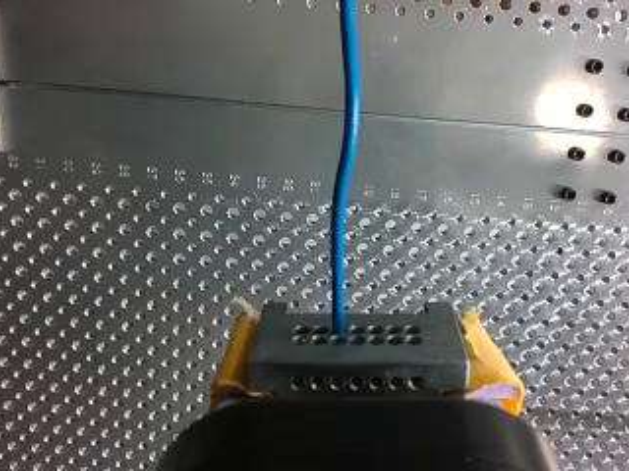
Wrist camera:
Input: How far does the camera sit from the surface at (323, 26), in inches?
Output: 16.1 inches
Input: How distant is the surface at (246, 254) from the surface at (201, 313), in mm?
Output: 62 millimetres
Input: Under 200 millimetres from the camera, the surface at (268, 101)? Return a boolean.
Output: False
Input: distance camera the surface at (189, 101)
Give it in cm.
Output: 42.8 centimetres
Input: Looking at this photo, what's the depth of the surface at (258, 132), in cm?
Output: 43.1 centimetres
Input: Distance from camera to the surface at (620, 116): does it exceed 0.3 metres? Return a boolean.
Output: True
